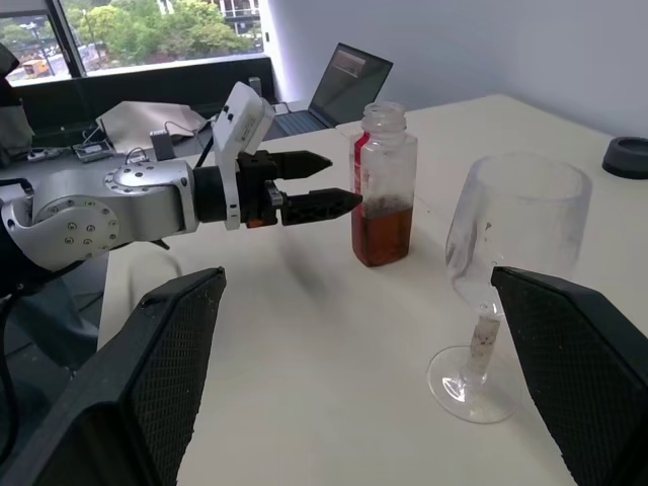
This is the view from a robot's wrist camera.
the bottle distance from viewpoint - 34.1 cm
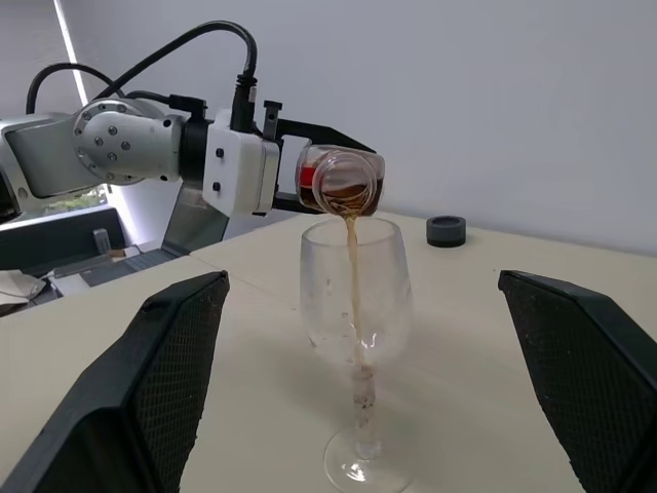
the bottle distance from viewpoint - 23.4 cm
